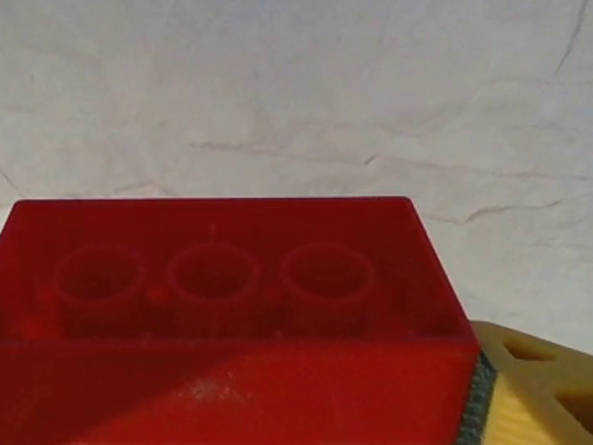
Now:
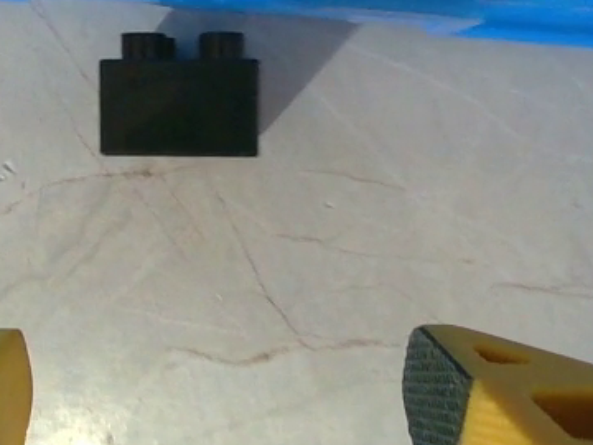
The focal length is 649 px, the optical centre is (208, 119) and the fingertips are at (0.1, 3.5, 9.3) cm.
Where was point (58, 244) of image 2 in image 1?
out of view
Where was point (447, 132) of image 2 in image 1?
[136, 8]
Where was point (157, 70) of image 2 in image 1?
out of view
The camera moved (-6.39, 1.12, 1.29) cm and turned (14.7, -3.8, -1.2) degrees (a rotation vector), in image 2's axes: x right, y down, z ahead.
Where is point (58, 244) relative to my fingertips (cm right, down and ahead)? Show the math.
Same point in image 1: out of view, so can't triangulate
Estimated depth ≈ 16.2 cm
Right of the camera = (x − centre x) × depth / focal length = (58 − 208) × 16.2 / 649 = -3.7 cm
Down from the camera = (y − centre y) × depth / focal length = (244 − 119) × 16.2 / 649 = 3.1 cm
Offset = (right, down, depth) − fingertips = (-3.7, 3.1, 16.2) − (0.1, 3.5, 9.3) = (-3.8, -0.4, 6.9) cm
Between the fingers? no
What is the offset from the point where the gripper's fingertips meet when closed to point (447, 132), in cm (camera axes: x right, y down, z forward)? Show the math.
Same point in image 1: (136, 8)
Lens distortion: small
Without the rotation = (136, 8) rotated by (-14.7, 3.8, 1.2) degrees = (181, 175)
Parallax in x = 181 − 447 = -266 px
Pixels from centre = 181 − 208 = -27 px
Depth = (focal length × move right − pixels from centre × move ahead) / parallax = (649 × (-6.39) − (-27) × 1.29) / (-266) = (-4147.11 − (-34.83)) / (-266) = -4112.28 / (-266) = 15.5 cm
Right of the camera = (x − centre x) × depth / focal length = (447 − 208) × 15.5 / 649 = 5.7 cm
Down from the camera = (y − centre y) × depth / focal length = (132 − 119) × 15.5 / 649 = 0.3 cm
Offset = (right, down, depth) − fingertips = (5.7, 0.3, 15.5) − (0.1, 3.5, 9.3) = (5.6, -3.2, 6.2) cm
Between the fingers? no
